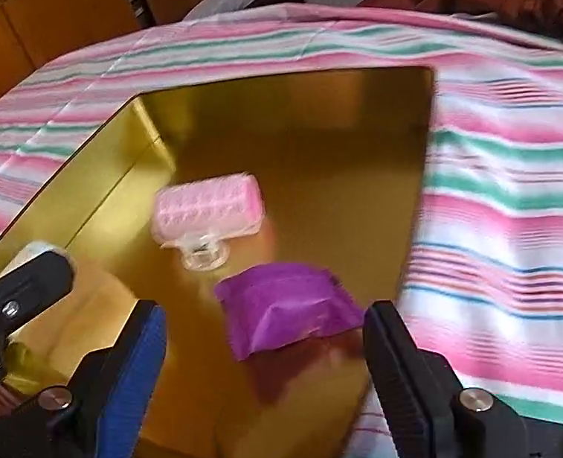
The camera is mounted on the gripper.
In camera coordinates, the point at x=26, y=100 has a depth of 669 millimetres.
Seen from the camera, the point at x=94, y=277 lies at a depth of 241 millimetres.
Checking the point at x=506, y=214 against the point at x=445, y=118, the one with less depth is the point at x=506, y=214.
The depth of the point at x=53, y=419 is 72 millimetres.
The point at x=547, y=330 has a depth from the camera of 193 millimetres.
Measured point to point, the point at x=547, y=330 and the point at x=506, y=214 are 82 millimetres apart.
The depth of the point at x=252, y=300 is 210 millimetres.
